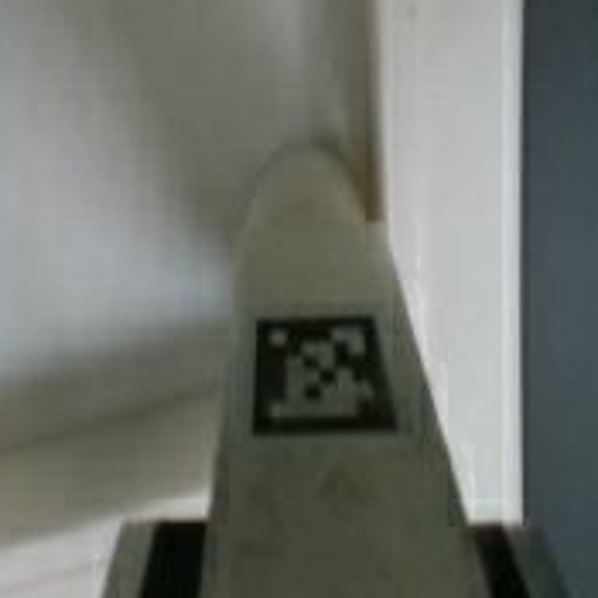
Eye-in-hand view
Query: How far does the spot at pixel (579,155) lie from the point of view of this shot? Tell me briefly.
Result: Close to 14.0 centimetres.
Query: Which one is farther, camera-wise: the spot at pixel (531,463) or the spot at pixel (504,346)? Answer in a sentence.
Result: I'd go with the spot at pixel (531,463).
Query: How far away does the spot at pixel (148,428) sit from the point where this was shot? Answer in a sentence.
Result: The spot at pixel (148,428) sits about 14.9 centimetres away.
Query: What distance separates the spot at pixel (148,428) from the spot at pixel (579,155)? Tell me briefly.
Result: About 12.1 centimetres, straight-line.
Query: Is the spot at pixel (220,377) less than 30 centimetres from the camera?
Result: Yes.
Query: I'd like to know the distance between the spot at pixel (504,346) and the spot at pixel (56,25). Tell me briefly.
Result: About 11.3 centimetres.
